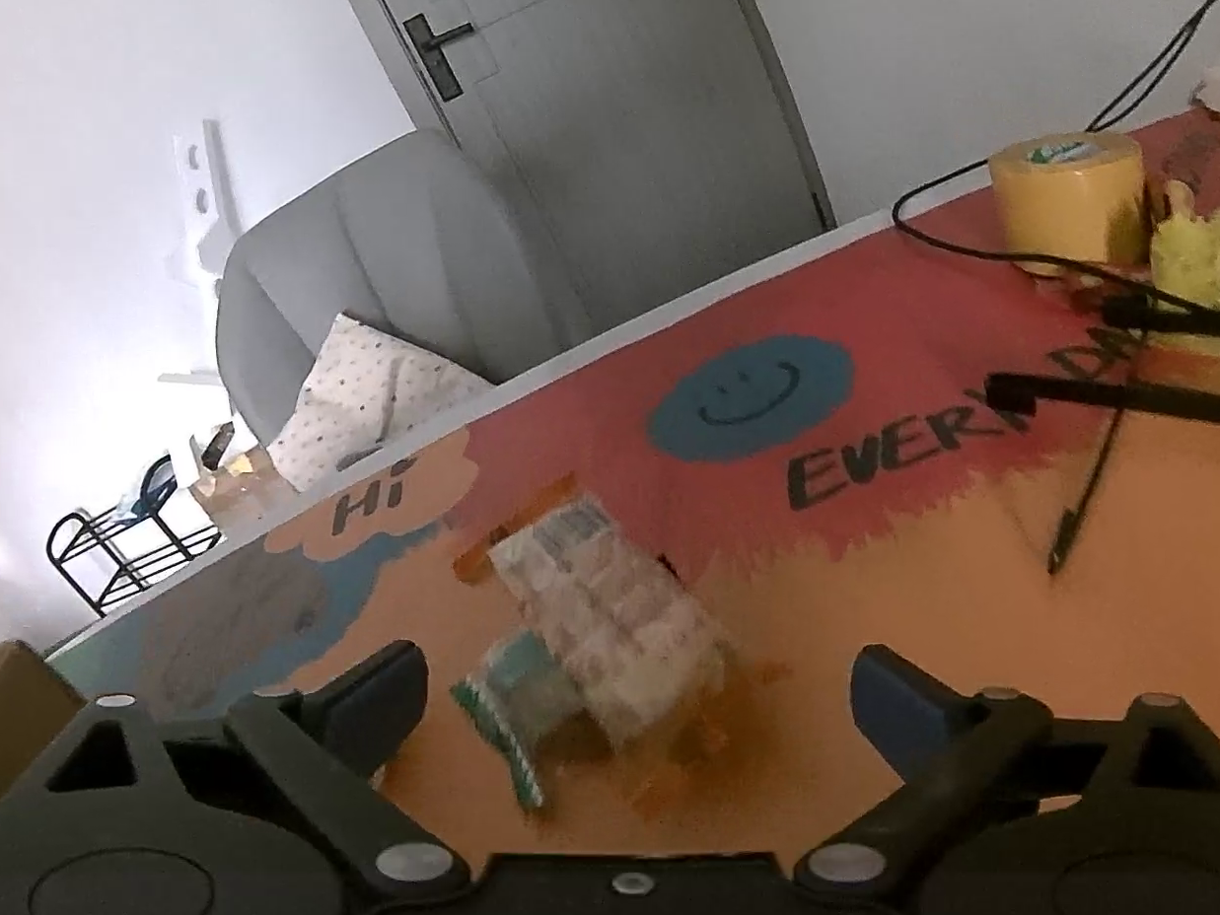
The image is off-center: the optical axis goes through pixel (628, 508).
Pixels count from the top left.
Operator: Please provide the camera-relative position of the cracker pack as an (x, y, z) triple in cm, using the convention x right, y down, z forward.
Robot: (-0.5, 3.6, 18.9)
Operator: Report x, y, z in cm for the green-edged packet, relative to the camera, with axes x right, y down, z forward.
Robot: (-3.6, 6.9, 21.6)
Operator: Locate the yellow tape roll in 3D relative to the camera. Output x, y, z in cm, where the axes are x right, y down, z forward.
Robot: (19.0, -12.3, 26.6)
